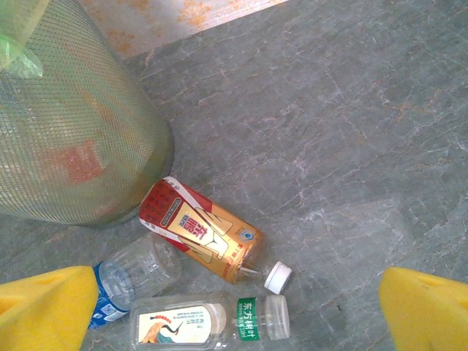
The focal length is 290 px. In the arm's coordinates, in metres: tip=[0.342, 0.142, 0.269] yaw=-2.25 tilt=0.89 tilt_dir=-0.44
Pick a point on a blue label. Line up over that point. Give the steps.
Blue label: pixel (107, 308)
Spot straight below the gripper: (300, 290)
Gap right in the picture ≈ -0.205 m
Gap up in the picture ≈ -0.019 m
Picture right, in the arm's axes = (cos(yaw), sin(yaw)) = (cos(-2.25), sin(-2.25)) = (-0.628, -0.778)
Picture up, in the arm's axes = (-sin(yaw), cos(yaw)) = (0.778, -0.628)
Move = gap right · picture right + gap up · picture up = -0.205 · (-0.628, -0.778) + (-0.019) · (0.778, -0.628) = (0.114, 0.171) m
Goal = tip + move = (0.342, 0.142) + (0.114, 0.171) = (0.456, 0.313) m
Distance to move = √(0.114² + 0.171²) = 0.206 m
Lined up before the move (within 0.02 m)? 0.206 ≥ 0.02, so no
